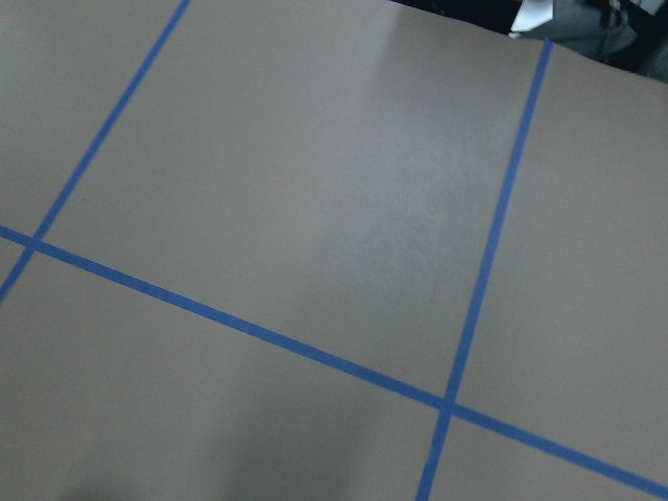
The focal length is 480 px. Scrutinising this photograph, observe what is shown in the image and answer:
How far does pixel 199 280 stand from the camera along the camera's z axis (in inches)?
17.36

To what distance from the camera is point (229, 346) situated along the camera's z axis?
16.59 inches

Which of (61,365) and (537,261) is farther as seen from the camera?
(537,261)

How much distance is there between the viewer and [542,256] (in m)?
0.452

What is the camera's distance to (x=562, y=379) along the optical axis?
16.35 inches

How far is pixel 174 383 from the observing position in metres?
0.410

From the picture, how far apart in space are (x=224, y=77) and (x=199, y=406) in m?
0.337

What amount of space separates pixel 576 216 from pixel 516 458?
0.232 m

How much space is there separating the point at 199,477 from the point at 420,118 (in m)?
0.394

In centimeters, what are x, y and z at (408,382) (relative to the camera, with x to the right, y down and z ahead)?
(6.4, 11.5, 41.3)

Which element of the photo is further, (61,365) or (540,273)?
(540,273)

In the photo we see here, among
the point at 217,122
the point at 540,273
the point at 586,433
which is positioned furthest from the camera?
the point at 217,122

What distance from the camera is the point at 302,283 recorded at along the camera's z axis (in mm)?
442

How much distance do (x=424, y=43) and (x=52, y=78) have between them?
406mm

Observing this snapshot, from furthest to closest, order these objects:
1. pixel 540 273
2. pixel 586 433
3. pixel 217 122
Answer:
pixel 217 122 > pixel 540 273 > pixel 586 433

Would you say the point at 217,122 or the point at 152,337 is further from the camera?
the point at 217,122

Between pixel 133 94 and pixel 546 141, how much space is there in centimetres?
43.5

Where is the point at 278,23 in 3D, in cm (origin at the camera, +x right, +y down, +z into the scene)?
(-6.3, -25.5, 54.5)

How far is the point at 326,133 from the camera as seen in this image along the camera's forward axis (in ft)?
1.629

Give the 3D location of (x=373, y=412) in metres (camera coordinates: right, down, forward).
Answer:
(0.033, 0.138, 0.404)

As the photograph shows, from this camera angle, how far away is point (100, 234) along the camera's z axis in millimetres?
455

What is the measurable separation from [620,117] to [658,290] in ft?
0.622

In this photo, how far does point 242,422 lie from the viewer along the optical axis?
400 millimetres
